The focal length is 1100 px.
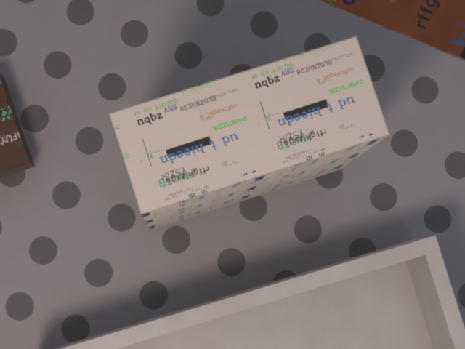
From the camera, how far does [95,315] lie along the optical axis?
2.739 ft

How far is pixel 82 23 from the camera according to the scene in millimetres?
856

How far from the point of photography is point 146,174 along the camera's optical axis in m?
0.641

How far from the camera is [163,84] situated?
855 mm

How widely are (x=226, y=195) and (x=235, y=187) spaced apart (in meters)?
0.055

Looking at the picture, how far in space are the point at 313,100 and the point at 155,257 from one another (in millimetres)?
244

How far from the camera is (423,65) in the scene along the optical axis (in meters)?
0.866

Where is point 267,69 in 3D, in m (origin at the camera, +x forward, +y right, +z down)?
(0.650, 0.020, -0.062)

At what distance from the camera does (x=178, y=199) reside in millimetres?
640

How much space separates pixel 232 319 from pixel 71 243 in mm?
135

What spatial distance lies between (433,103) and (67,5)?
0.295 m

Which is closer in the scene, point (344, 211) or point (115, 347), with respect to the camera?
point (115, 347)

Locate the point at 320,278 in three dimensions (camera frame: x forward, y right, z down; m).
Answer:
(0.771, 0.062, 0.072)

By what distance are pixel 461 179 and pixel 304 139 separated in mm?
253

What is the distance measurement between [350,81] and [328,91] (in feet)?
0.048

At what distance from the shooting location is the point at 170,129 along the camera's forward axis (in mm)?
644

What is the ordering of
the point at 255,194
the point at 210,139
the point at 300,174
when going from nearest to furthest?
the point at 210,139 < the point at 300,174 < the point at 255,194

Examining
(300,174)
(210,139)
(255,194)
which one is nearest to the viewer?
(210,139)

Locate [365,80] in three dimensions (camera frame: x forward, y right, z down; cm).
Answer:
(65.2, 7.8, -5.6)

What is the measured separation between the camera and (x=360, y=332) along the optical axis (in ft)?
2.757

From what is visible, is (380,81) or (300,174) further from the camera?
(380,81)

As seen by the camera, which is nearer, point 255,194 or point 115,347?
point 115,347

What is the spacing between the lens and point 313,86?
0.650 m
